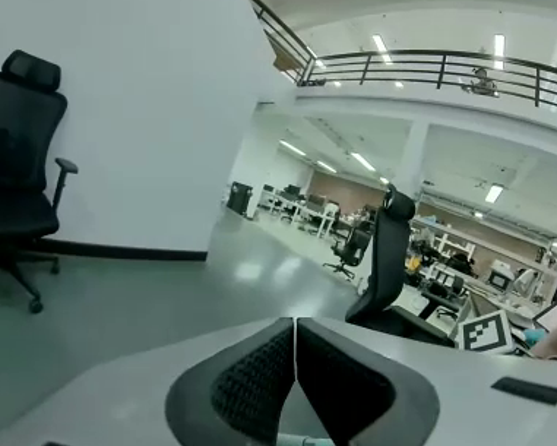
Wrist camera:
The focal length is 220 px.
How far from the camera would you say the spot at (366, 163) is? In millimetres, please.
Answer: ~4956 millimetres
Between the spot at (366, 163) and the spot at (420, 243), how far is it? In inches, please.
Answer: ~120.7 inches
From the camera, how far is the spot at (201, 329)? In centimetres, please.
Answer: ~120.8 centimetres
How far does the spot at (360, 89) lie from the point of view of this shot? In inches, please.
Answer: ~111.6 inches
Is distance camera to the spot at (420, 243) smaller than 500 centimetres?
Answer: yes
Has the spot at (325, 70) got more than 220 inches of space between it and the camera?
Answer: no
